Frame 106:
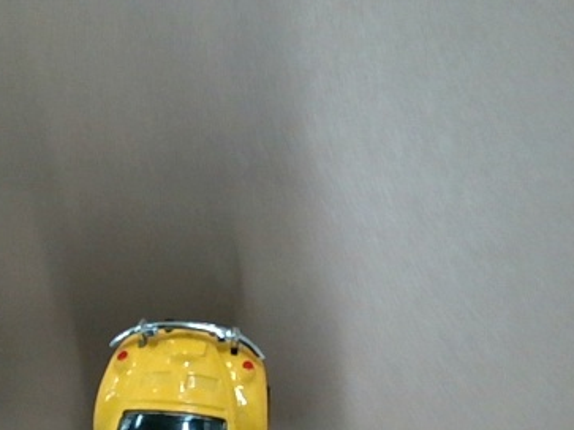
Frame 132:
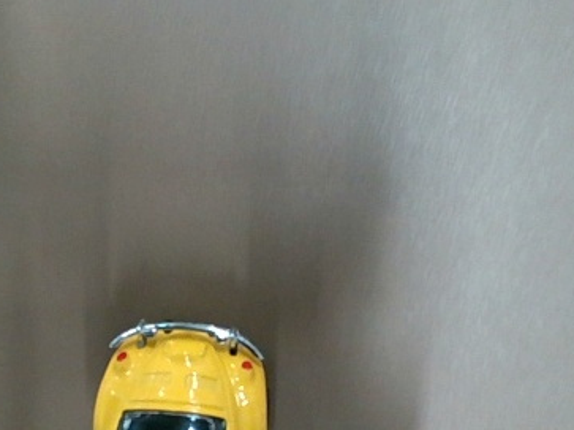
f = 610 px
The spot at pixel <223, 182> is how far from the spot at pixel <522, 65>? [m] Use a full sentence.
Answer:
The distance from the spot at pixel <522, 65> to the spot at pixel <223, 182> is 0.078 metres.
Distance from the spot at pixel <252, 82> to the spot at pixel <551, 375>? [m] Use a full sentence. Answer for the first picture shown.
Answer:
The 3D distance between the spot at pixel <551, 375> and the spot at pixel <252, 82> comes to 0.128 metres.
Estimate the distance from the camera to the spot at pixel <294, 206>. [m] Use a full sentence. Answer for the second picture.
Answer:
The spot at pixel <294, 206> is at a depth of 0.163 metres.
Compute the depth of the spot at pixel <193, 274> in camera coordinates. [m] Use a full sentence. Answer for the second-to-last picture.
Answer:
Measured from the camera, the spot at pixel <193, 274> is 0.189 metres away.
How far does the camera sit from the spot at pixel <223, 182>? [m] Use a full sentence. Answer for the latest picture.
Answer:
The distance from the camera to the spot at pixel <223, 182> is 0.163 metres.
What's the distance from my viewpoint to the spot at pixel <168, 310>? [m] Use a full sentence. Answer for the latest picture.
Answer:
The distance from the camera to the spot at pixel <168, 310> is 0.164 metres.
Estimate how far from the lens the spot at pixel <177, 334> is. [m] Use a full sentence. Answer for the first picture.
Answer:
Along the camera's viewing axis, the spot at pixel <177, 334> is 0.154 metres out.
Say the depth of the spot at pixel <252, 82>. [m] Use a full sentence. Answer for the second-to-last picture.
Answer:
The spot at pixel <252, 82> is at a depth of 0.187 metres.
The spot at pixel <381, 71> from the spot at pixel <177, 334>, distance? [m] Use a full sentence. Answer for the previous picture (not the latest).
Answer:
The spot at pixel <381, 71> and the spot at pixel <177, 334> sit about 0.097 metres from each other.
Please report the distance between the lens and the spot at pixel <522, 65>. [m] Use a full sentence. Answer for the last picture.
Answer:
From the lens, the spot at pixel <522, 65> is about 0.160 metres away.
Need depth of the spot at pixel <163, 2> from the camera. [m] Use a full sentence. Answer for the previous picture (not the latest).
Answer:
In camera coordinates, the spot at pixel <163, 2> has a depth of 0.185 metres.
